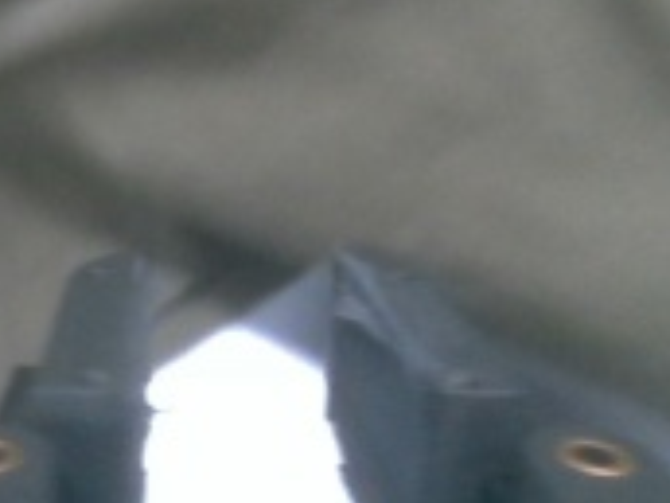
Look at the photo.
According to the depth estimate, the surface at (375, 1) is 154 millimeters from the camera.
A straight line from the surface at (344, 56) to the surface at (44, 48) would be 53 millimeters long.
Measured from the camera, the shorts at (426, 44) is 153 millimeters away.
